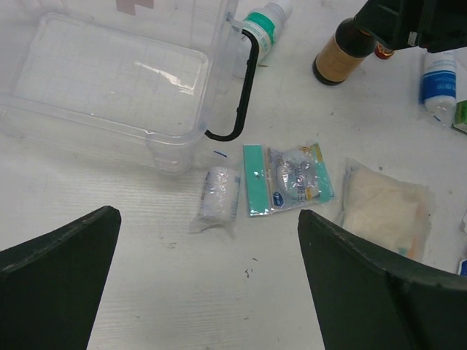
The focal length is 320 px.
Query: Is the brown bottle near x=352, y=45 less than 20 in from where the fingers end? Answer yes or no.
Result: Yes
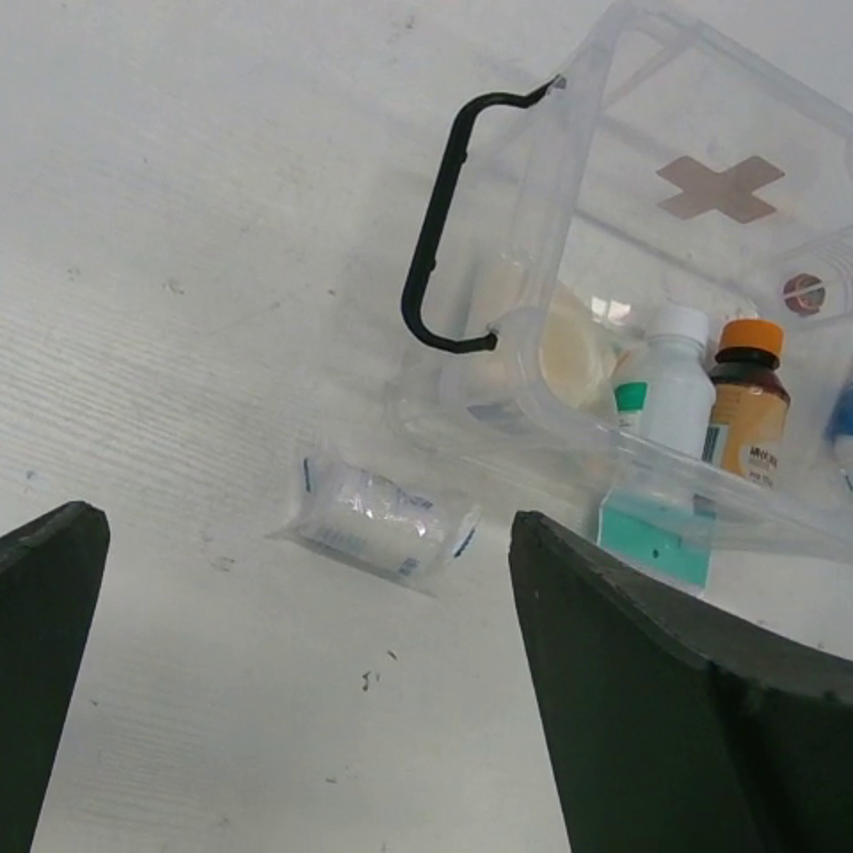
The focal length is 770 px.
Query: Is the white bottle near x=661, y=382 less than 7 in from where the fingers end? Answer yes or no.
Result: No
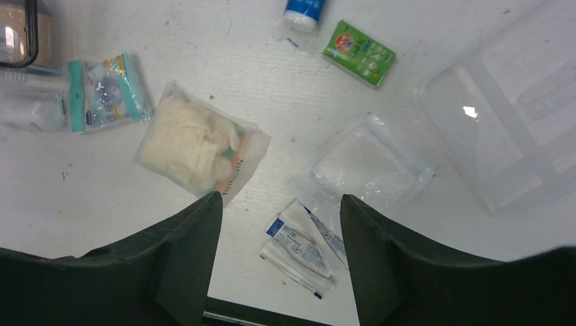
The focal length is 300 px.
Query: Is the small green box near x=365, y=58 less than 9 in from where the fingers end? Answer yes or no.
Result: Yes
